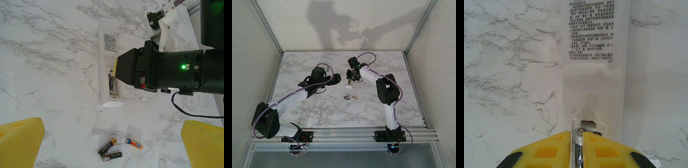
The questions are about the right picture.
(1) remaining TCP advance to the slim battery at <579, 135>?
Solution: 0.2 inches more.
